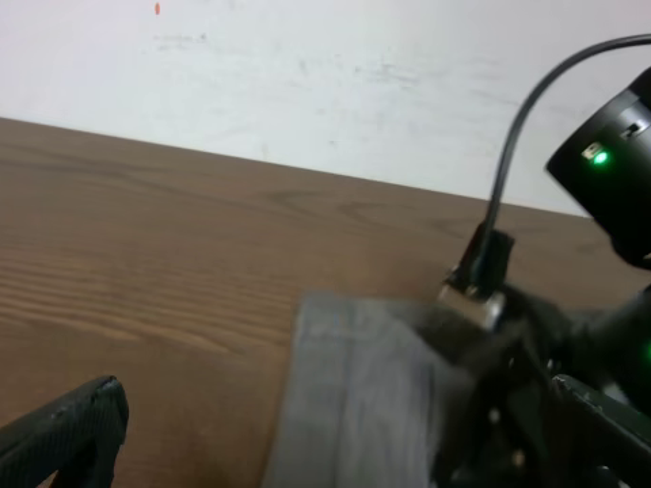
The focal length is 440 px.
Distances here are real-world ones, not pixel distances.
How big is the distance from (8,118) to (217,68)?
0.27 m

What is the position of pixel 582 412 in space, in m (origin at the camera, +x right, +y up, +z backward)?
(0.048, -0.031, -0.080)

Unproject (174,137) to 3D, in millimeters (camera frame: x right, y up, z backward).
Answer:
(-192, 135, -563)

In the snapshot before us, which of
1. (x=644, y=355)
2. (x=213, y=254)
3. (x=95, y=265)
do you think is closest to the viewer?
(x=644, y=355)

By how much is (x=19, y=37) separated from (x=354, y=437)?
21.75 inches

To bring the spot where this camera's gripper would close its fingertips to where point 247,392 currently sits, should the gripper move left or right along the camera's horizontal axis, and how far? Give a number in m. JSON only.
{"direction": "left", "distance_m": 0.052}

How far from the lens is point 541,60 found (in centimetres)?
51.9

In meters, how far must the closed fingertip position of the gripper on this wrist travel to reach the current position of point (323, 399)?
0.21

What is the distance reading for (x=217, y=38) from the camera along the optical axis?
1.645 ft

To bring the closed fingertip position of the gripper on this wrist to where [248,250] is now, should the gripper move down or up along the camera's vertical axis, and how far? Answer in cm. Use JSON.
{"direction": "up", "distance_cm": 2.8}

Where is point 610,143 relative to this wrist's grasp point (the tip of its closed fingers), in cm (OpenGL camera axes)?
(10.7, 7.3, -6.9)

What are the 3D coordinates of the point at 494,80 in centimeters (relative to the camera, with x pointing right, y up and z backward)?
(20.6, 19.9, -53.0)

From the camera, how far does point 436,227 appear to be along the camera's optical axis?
523 mm

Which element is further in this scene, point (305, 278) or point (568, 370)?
point (305, 278)

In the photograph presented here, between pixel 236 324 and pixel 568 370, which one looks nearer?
pixel 568 370

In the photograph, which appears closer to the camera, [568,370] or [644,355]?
[644,355]

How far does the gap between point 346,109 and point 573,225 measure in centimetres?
35.2

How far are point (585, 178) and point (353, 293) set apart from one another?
24.2 cm

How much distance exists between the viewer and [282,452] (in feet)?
0.84

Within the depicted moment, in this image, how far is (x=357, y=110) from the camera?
548mm

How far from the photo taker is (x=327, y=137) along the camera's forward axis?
0.56 m

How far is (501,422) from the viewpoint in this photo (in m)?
0.20

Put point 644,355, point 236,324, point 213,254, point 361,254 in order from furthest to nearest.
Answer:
point 361,254 > point 213,254 > point 236,324 > point 644,355

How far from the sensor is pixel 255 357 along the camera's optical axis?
1.022 feet

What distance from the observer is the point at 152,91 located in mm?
531

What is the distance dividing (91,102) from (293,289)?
1.203 feet

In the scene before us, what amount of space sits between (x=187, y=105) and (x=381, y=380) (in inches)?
16.04
